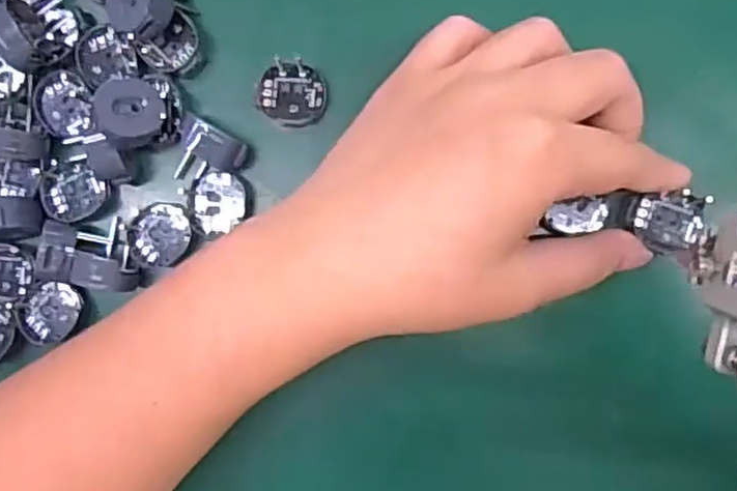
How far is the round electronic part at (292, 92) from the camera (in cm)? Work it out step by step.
Opposite edges: (256, 92), (328, 93)
True size: about 3.0 cm
Size in the image = sqrt((328 - 256)^2 + (93 - 92)^2) = 72 px
Focal length: about 730 px
Depth = focal length * true size / size in the image = 730 * 3.0 / 72 = 30.4 cm
